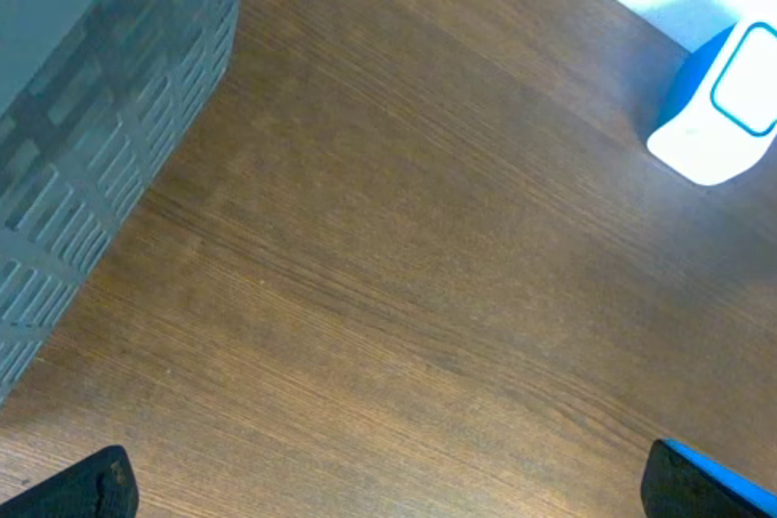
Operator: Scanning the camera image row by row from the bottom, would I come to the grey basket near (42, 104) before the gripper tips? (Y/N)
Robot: N
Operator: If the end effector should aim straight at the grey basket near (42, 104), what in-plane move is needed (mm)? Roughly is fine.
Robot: left 107 millimeters and up 54 millimeters
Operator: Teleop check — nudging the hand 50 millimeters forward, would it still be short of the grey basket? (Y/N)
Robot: Y
